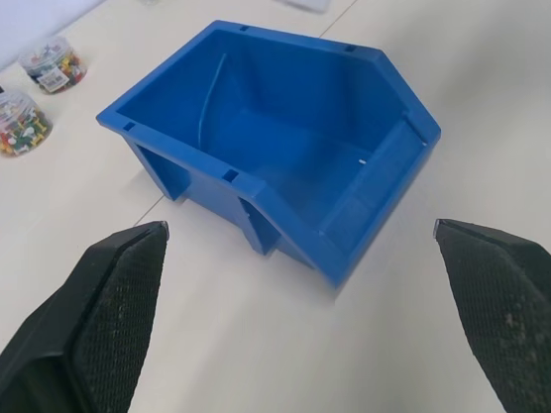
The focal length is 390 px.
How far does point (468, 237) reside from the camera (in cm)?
8.6

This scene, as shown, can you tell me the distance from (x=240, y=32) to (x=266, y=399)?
24.1 cm

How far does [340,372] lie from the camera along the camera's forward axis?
0.636ft

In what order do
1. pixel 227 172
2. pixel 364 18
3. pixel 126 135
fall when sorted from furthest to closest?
pixel 364 18 → pixel 126 135 → pixel 227 172

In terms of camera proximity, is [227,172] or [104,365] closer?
[104,365]

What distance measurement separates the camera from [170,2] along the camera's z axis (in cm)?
53.1

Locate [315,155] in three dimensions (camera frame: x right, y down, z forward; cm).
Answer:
(3.0, -3.8, 29.0)

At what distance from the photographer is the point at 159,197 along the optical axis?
29.9cm

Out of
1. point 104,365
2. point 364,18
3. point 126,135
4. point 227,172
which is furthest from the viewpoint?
point 364,18

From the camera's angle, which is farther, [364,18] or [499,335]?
[364,18]

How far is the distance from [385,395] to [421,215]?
10.5 cm

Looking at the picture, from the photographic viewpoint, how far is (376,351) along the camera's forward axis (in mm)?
196

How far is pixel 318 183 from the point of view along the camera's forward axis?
0.274 metres

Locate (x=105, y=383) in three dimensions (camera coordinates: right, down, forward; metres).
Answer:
(-0.028, 0.029, 0.064)

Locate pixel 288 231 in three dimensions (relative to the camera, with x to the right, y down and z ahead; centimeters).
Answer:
(0.6, 1.2, 19.0)

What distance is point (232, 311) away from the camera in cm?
22.7

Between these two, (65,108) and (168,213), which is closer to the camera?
(168,213)

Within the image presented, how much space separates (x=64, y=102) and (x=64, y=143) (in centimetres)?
7.9

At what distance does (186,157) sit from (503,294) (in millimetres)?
172

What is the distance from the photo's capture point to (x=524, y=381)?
0.224 feet

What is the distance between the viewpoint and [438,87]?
0.296 m

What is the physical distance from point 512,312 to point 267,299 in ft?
0.544

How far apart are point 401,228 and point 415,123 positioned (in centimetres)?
6.3
